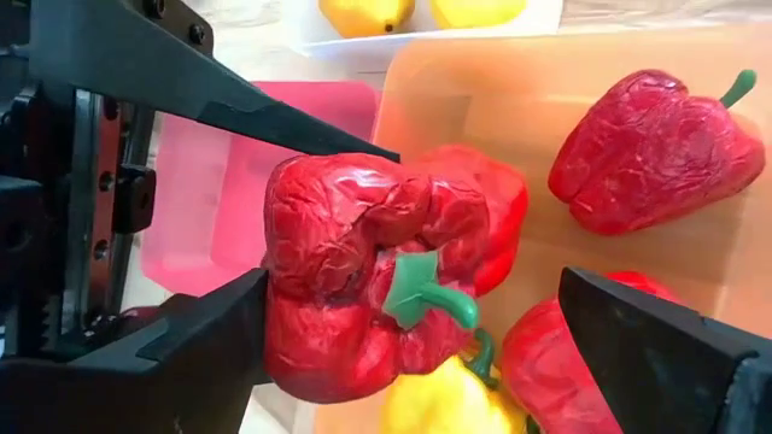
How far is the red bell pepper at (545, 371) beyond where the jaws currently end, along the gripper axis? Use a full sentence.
Ignoring sideways offset, the red bell pepper at (545, 371) is ahead of the fingertips along the gripper's pointing direction by 0.023 metres.
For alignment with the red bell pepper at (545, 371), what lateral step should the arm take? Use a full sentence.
Seen from the wrist camera, the red bell pepper at (545, 371) is offset from the fingertips by 0.048 metres to the right.
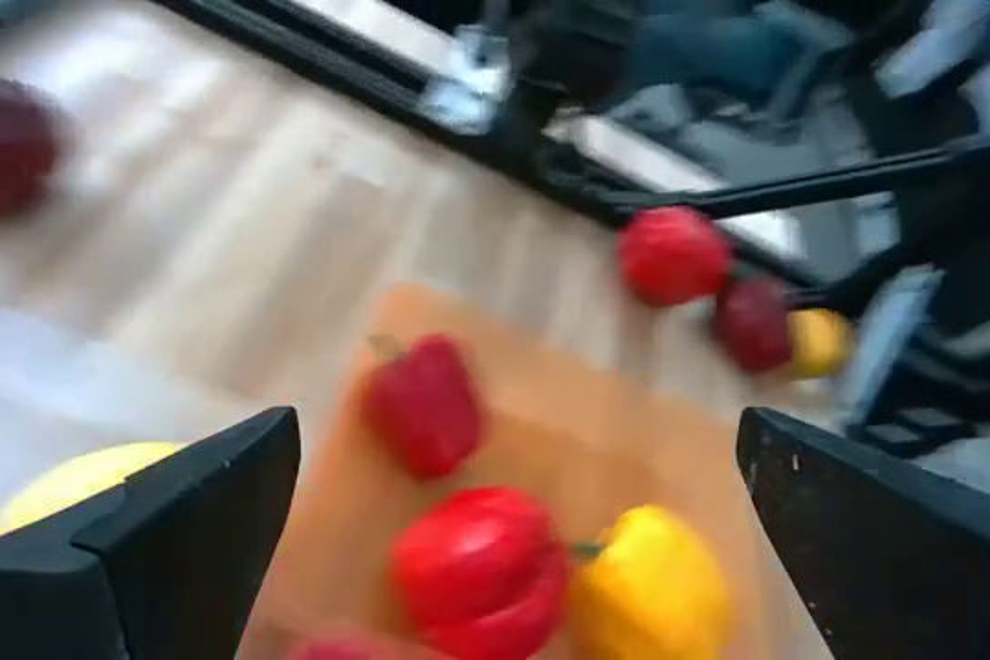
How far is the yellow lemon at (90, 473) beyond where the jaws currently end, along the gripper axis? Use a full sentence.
Ignoring sideways offset, the yellow lemon at (90, 473) is ahead of the fingertips along the gripper's pointing direction by 0.102 metres.
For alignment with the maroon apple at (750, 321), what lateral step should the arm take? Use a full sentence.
Seen from the wrist camera, the maroon apple at (750, 321) is offset from the fingertips by 0.222 metres to the right.
